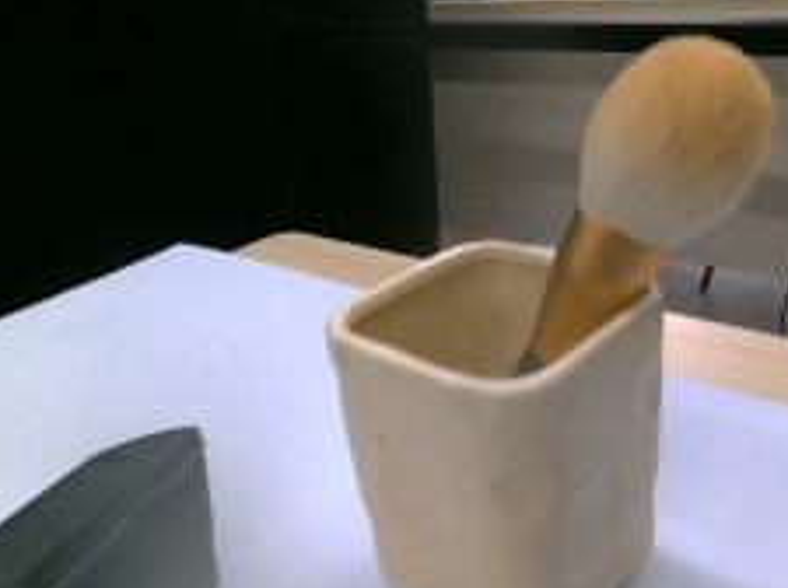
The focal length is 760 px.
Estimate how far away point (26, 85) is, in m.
0.911
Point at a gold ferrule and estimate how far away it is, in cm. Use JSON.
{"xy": [604, 267], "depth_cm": 21.3}
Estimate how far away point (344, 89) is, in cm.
119.9
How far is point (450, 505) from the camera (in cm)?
21.3
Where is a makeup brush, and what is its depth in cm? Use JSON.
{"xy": [681, 117], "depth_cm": 18.7}
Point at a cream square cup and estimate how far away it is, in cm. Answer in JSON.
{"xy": [506, 463], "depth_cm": 19.5}
